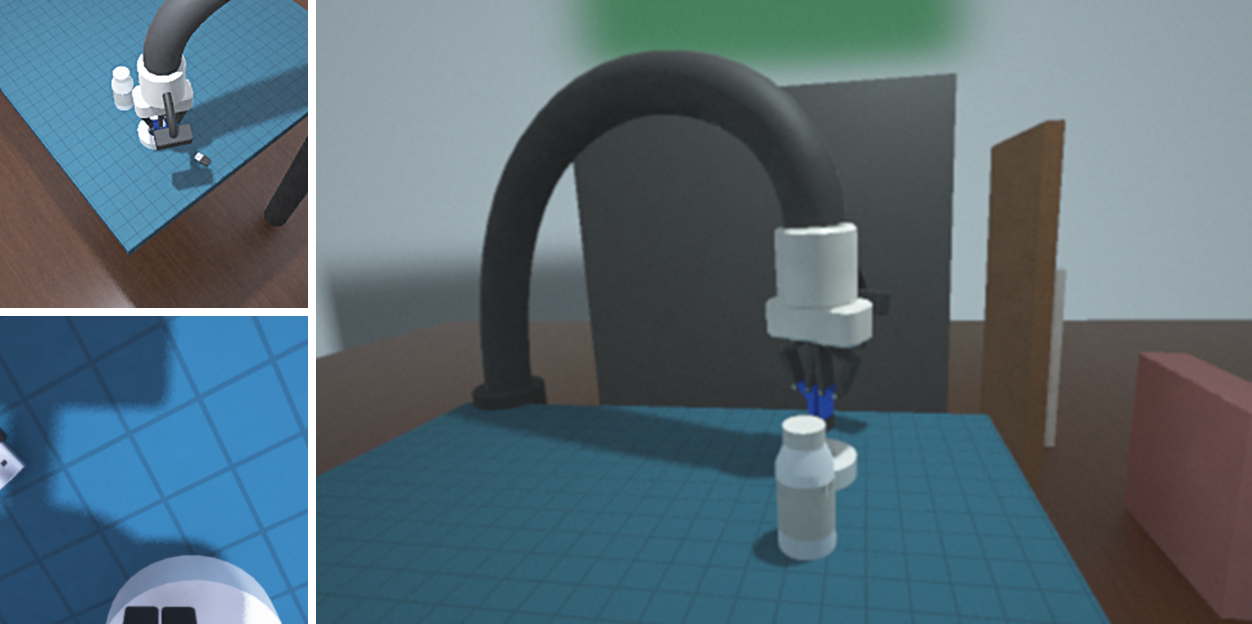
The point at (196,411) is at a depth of 131 millimetres.
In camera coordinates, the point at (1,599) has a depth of 150 millimetres.
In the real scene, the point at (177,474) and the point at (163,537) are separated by 25 millimetres, point to point.
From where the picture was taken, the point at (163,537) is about 142 millimetres away.
